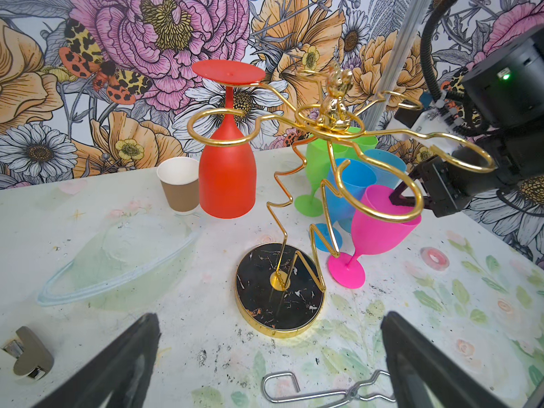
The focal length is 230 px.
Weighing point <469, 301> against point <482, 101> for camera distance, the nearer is point <482, 101>.
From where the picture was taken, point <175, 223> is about 481 mm away.
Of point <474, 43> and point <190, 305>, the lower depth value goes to point <190, 305>.
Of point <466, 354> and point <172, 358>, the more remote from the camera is point <466, 354>.
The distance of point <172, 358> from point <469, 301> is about 528 mm.
